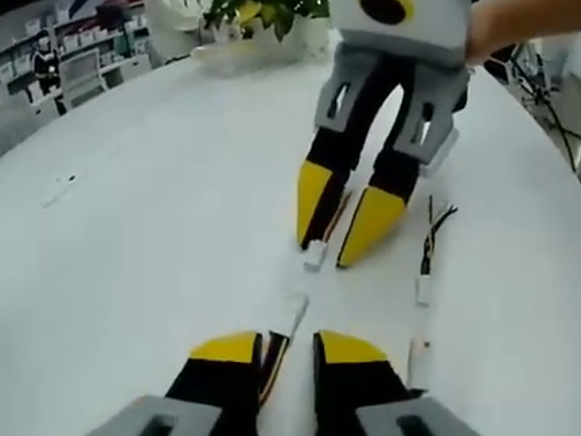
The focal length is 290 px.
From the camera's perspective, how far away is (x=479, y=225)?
6.74 inches

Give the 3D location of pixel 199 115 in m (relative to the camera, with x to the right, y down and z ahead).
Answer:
(-0.137, -0.153, 0.388)

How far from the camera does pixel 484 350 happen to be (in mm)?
106

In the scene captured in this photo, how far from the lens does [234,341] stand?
10.2 centimetres

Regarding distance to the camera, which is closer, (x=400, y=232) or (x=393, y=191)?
(x=393, y=191)

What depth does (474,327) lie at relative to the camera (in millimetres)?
118

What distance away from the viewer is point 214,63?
62.6 cm

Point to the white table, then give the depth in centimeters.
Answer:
[105,271], 16.8 centimeters

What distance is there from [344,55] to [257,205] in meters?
0.124

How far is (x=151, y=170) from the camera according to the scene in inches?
10.75

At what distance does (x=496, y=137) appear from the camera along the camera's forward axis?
0.273 m

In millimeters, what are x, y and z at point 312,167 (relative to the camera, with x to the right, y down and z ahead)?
(13, -29, 163)

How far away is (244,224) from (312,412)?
0.432 ft

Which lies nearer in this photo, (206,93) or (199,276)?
(199,276)

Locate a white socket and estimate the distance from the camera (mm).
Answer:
(316, 256), 163 mm

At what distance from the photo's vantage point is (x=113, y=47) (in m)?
3.346

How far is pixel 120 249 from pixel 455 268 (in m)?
0.230

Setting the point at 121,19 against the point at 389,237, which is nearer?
the point at 389,237

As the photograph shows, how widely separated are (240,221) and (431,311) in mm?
138
